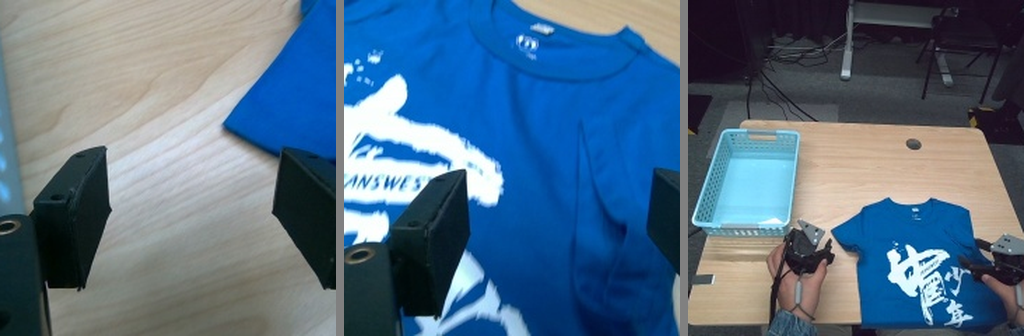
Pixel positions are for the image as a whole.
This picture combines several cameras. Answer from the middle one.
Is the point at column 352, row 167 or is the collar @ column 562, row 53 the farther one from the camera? the collar @ column 562, row 53
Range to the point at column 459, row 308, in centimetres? approx. 12.2 cm
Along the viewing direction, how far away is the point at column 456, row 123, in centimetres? approx. 17.5 cm
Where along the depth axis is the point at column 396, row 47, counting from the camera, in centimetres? approx. 21.4 cm
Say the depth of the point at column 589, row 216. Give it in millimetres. approx. 143 mm
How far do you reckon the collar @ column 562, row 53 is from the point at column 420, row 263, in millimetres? approx. 185 mm
